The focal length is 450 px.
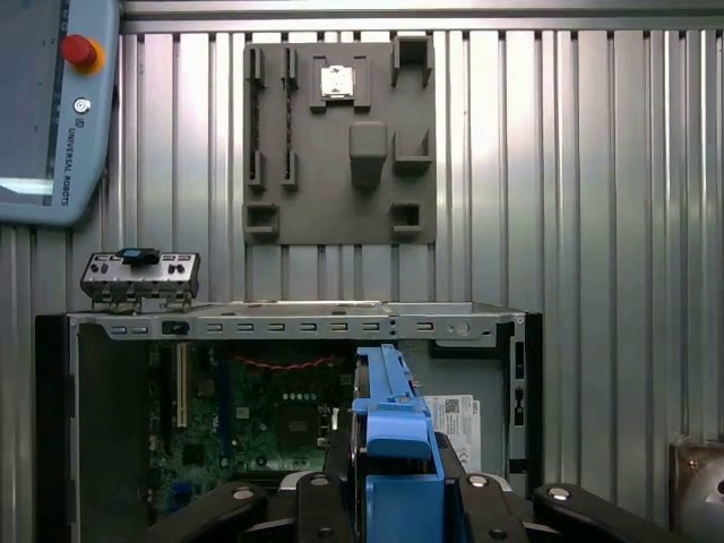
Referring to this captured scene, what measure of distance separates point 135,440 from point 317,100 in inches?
15.31

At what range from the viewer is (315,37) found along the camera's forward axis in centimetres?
48.8

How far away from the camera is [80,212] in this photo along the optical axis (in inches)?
17.99

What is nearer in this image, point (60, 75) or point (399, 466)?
point (399, 466)

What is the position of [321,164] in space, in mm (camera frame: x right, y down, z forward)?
(-43, -121, 479)

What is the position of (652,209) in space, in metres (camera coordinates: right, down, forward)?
(0.321, -0.075, 0.490)

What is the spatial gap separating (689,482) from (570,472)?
0.124m

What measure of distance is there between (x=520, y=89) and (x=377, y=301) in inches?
11.09

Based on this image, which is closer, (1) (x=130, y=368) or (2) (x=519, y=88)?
(1) (x=130, y=368)

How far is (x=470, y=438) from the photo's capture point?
1.076 ft

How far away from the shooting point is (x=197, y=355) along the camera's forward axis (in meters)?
0.466

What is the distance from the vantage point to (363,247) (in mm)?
485

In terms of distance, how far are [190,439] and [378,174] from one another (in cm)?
33.5

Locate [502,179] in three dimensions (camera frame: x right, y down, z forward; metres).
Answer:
(0.155, -0.108, 0.492)

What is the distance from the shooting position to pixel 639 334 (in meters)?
0.489

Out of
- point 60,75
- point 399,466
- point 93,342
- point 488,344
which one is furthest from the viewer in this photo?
point 60,75

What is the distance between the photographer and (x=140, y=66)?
1.609ft

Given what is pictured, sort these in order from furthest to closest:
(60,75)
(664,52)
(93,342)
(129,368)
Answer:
1. (664,52)
2. (60,75)
3. (129,368)
4. (93,342)

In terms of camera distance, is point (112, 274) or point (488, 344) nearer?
point (488, 344)

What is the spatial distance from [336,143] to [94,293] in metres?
0.273

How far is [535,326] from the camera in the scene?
31.6cm

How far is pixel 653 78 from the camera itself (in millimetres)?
490

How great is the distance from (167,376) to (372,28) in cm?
43.5
